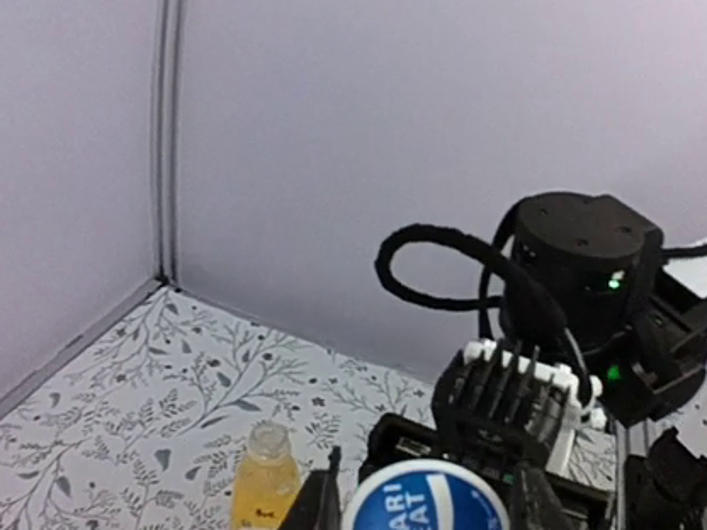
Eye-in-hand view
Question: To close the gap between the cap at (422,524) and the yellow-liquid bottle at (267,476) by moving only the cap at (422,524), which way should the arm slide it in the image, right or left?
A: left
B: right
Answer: A: left

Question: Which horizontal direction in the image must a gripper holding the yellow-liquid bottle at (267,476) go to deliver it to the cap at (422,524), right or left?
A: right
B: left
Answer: A: right

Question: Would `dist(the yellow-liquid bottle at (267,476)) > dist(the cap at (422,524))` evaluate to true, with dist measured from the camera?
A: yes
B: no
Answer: A: yes

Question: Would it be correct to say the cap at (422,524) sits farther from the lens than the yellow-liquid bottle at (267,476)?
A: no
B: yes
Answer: A: no

